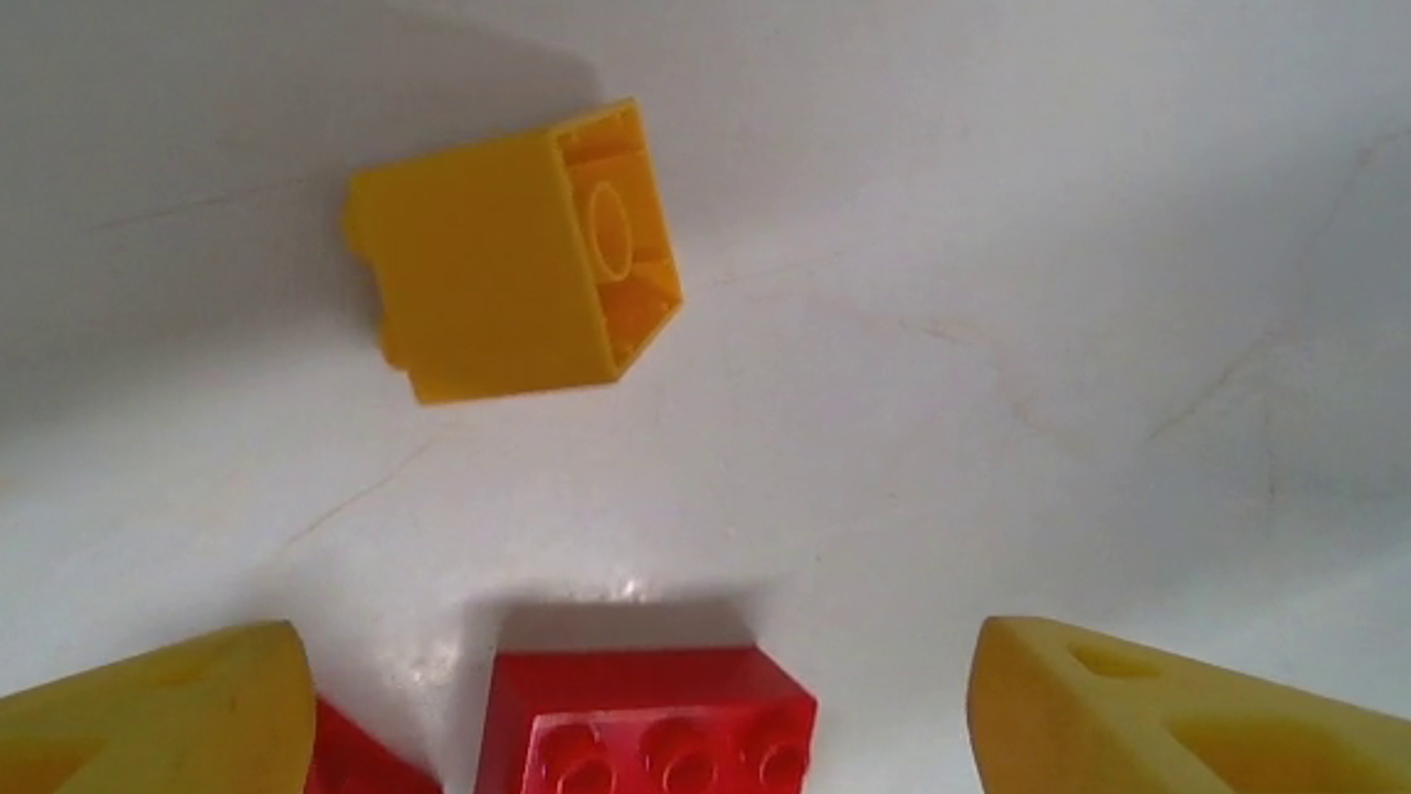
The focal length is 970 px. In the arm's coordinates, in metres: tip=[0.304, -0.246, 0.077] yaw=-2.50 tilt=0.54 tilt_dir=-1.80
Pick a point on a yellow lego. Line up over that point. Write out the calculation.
Yellow lego: at (511, 267)
Where the gripper would land: (481, 507)
Error right in the image ≈ -0.002 m
Error up in the image ≈ 0.037 m
Image right, in the arm's axes = (cos(yaw), sin(yaw)) = (cos(-2.50), sin(-2.50)) = (-0.801, -0.598)
Image up, in the arm's axes = (-sin(yaw), cos(yaw)) = (0.598, -0.801)
Move = error right × image right + error up × image up = -0.002 × (-0.801, -0.598) + 0.037 × (0.598, -0.801) = (0.024, -0.028) m
Target = tip + move = (0.304, -0.246) + (0.024, -0.028) = (0.328, -0.274) m
Distance to move = √(0.024² + (-0.028)²) = 0.037 m
Lined up before moving (within 0.02 m)? 0.037 ≥ 0.02, so no
